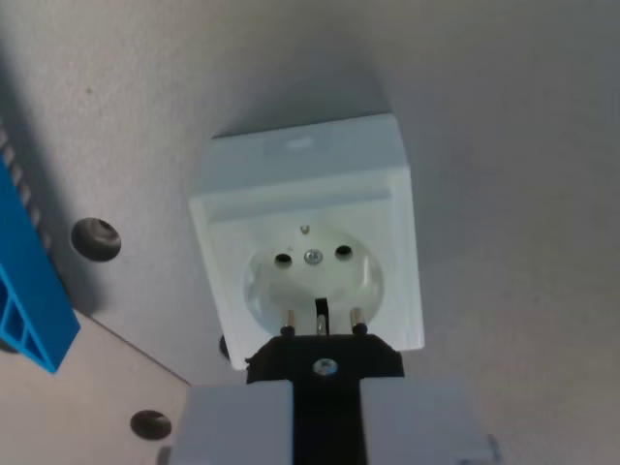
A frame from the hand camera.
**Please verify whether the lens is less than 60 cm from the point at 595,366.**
yes

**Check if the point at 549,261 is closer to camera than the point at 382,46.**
no

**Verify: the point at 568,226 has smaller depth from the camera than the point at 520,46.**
no

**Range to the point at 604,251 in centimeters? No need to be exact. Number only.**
22

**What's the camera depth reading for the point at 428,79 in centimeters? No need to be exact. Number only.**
19

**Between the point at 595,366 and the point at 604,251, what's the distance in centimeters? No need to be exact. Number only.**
5

